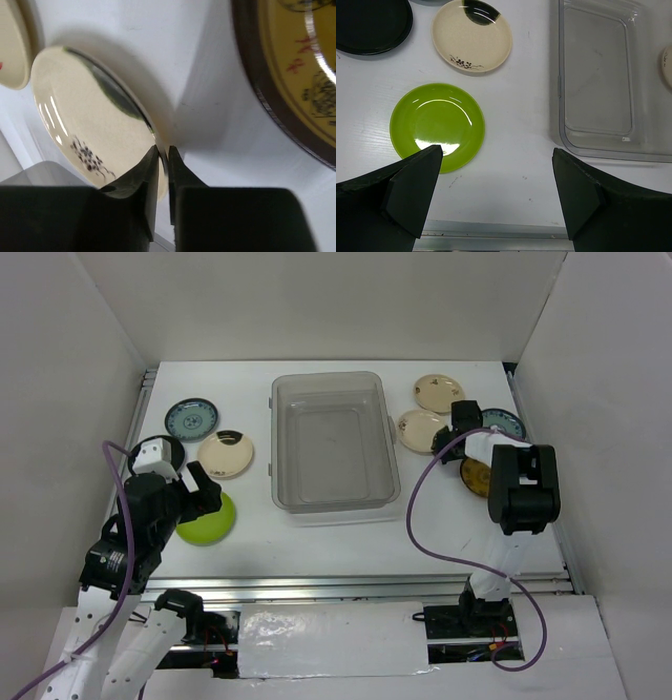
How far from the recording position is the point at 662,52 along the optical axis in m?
0.535

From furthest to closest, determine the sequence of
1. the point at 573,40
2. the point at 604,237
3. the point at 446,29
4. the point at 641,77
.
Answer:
the point at 641,77
the point at 573,40
the point at 446,29
the point at 604,237

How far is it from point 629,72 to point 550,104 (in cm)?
23.5

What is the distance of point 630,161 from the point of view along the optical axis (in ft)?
1.475

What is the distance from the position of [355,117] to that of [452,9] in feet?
0.847

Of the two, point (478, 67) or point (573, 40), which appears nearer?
point (478, 67)

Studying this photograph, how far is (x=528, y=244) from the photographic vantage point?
0.367 metres

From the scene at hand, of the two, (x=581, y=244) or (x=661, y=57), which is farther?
(x=661, y=57)

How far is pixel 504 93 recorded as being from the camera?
39.7 centimetres

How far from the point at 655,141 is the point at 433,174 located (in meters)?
0.530

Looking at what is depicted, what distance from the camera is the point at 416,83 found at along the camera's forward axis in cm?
35.6

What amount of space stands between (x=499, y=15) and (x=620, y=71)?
1.013 feet

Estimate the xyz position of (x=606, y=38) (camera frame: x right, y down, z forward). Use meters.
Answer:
(0.245, -0.216, 0.490)

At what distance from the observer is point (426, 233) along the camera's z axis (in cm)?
32.7

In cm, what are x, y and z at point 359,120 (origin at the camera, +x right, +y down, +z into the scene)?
(-22.9, -1.1, 32.3)

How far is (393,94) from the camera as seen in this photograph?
0.343 metres

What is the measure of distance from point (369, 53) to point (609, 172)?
0.501m

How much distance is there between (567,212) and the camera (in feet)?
0.370

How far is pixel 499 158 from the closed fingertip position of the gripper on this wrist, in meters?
0.227

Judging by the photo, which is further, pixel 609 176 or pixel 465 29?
pixel 465 29

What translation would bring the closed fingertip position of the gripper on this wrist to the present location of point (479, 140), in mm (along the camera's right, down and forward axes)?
(-37, 5, 212)

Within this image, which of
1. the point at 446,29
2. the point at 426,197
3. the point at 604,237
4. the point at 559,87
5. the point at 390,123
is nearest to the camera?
the point at 604,237

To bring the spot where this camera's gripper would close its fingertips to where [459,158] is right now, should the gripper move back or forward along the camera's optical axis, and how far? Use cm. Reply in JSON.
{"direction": "forward", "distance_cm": 19.9}

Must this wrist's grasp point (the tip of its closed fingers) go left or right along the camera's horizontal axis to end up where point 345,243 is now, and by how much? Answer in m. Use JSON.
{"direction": "left", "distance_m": 0.045}

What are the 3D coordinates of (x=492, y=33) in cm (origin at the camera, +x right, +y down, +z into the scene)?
(-2.3, -18.6, 40.7)

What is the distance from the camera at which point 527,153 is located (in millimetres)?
389

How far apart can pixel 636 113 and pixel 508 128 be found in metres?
0.317
